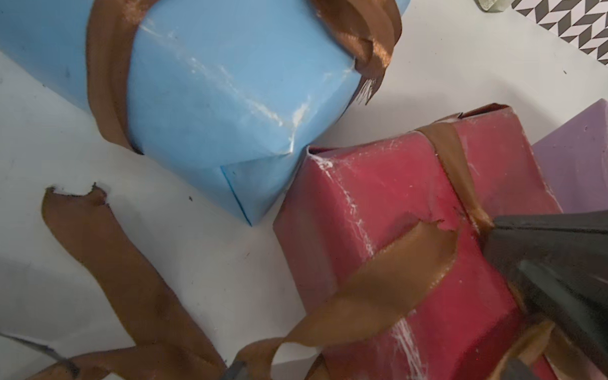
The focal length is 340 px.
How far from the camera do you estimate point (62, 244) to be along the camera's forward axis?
153mm

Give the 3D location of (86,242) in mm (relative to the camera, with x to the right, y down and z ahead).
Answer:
(-89, 20, 156)

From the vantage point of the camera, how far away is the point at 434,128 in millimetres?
155

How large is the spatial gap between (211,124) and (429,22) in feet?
0.95

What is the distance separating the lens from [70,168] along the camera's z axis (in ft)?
0.54

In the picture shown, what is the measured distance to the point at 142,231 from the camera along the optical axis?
6.48 inches

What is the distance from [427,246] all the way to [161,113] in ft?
0.36

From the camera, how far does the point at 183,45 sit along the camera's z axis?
114 millimetres

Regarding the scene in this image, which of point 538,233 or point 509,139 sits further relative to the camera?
point 509,139

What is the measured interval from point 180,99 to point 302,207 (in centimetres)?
6.2

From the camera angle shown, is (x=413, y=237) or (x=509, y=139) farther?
(x=509, y=139)

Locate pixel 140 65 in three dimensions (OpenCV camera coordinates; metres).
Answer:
(-0.054, -0.040, 0.120)

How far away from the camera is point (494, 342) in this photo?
0.13 m

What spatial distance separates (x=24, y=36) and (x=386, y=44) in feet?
0.45

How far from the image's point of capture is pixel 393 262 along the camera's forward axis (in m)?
0.12

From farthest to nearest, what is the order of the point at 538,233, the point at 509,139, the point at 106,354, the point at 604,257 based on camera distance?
the point at 509,139
the point at 106,354
the point at 538,233
the point at 604,257

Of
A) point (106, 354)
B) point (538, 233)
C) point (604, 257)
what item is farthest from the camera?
point (106, 354)

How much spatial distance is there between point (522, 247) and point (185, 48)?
0.14m

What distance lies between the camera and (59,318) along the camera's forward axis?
0.15 metres

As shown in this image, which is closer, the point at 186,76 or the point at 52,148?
the point at 186,76

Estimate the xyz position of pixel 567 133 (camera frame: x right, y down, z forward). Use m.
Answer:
(0.225, -0.045, 0.258)

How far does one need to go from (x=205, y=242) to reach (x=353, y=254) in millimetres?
81

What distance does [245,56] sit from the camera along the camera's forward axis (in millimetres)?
121
